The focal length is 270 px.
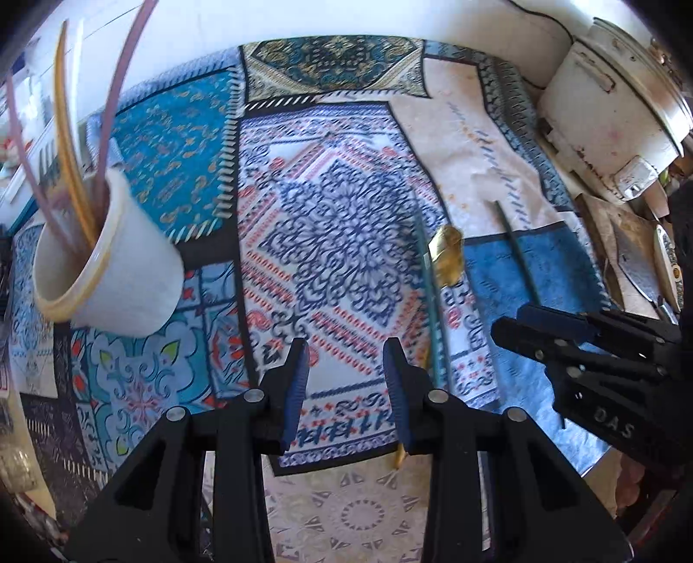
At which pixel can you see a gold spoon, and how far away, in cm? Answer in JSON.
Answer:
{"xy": [446, 255], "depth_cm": 19.0}

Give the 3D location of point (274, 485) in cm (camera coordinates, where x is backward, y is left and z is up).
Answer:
(-13.4, 4.9, -13.9)

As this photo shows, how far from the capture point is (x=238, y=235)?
0.194 metres

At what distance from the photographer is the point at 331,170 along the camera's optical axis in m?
0.224

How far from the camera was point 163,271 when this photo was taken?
0.147 meters

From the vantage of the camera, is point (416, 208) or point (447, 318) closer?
point (447, 318)

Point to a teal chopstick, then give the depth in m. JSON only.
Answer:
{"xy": [427, 293], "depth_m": 0.192}

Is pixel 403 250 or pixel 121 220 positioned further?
pixel 403 250

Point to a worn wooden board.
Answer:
(598, 216)

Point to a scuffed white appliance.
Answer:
[606,107]

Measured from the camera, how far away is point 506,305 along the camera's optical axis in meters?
0.197

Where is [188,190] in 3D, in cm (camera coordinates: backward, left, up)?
(-20.3, 14.5, 8.1)

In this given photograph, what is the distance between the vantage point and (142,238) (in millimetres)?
117

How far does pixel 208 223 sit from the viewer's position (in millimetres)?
194

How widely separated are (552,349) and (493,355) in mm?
91

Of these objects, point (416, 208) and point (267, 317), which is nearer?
point (267, 317)

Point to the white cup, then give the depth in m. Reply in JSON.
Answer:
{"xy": [126, 269], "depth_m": 0.103}

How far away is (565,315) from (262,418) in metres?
0.161

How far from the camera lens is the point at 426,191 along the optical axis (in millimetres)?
220

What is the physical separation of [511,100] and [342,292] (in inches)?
15.21

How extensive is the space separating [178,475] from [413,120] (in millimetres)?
343

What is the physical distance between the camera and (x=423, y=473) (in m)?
0.146
